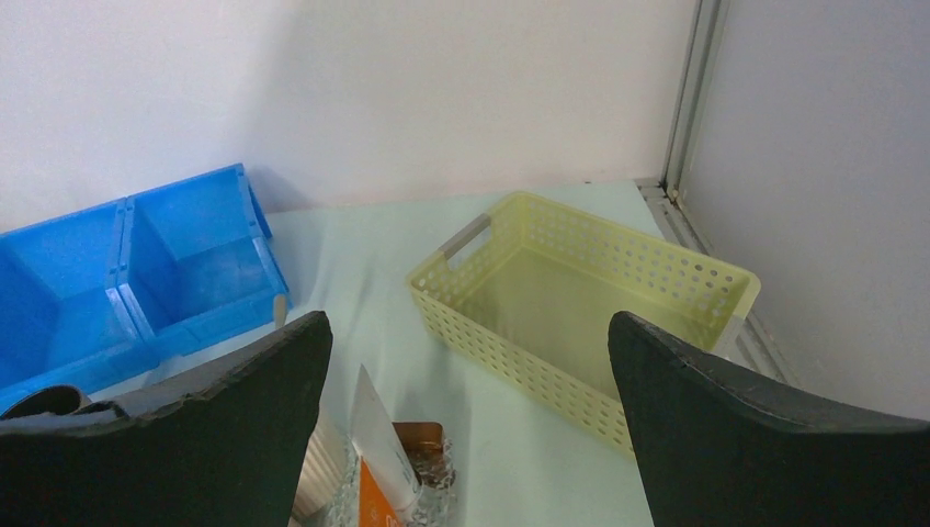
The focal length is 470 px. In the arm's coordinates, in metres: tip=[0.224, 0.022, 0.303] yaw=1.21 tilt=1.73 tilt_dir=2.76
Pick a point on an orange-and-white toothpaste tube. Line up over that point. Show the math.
Orange-and-white toothpaste tube: pixel (378, 466)
Where the gripper would land: below the picture
Offset right in the picture ~ -0.073 m
Offset up in the picture ~ 0.030 m
Picture right, in the arm's axes = (cos(yaw), sin(yaw)) = (cos(1.21), sin(1.21)) = (0.353, 0.936)
Picture up, in the arm's axes = (-sin(yaw), cos(yaw)) = (-0.936, 0.353)
Move = offset right * picture right + offset up * picture up = -0.073 * (0.353, 0.936) + 0.030 * (-0.936, 0.353) = (-0.054, -0.058) m
New position = tip + move = (0.224, 0.022) + (-0.054, -0.058) = (0.170, -0.036) m
Distance to move = sqrt((-0.054)**2 + (-0.058)**2) = 0.079 m
Lined up to begin with (within 0.02 m)? 0.079 >= 0.02, so no
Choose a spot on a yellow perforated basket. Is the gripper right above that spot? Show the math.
Yellow perforated basket: pixel (526, 357)
Where the gripper would land: below the picture
Offset right in the picture ~ 0.023 m
Offset up in the picture ~ 0.153 m
Picture right, in the arm's axes = (cos(yaw), sin(yaw)) = (cos(1.21), sin(1.21)) = (0.353, 0.936)
Picture up, in the arm's axes = (-sin(yaw), cos(yaw)) = (-0.936, 0.353)
Move = offset right * picture right + offset up * picture up = 0.023 * (0.353, 0.936) + 0.153 * (-0.936, 0.353) = (-0.135, 0.076) m
New position = tip + move = (0.224, 0.022) + (-0.135, 0.076) = (0.089, 0.098) m
Distance to move = sqrt((-0.135)**2 + 0.076**2) = 0.155 m
Lined up (within 0.02 m)? 0.155 >= 0.02, so no
